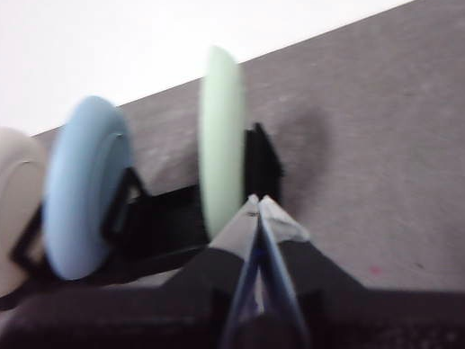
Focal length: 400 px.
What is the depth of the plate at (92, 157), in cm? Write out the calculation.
Physical span ≈ 18.3 cm
Opposite edges: (61, 277), (106, 101)
Span in the image = sqrt((106 - 61)^2 + (277 - 101)^2) = 182 px
Distance = focal length * physical span / span in the image = 400 * 18.3 / 182 = 40.2 cm
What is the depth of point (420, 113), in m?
0.49
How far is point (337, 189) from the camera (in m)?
0.45
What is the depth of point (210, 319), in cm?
5.6
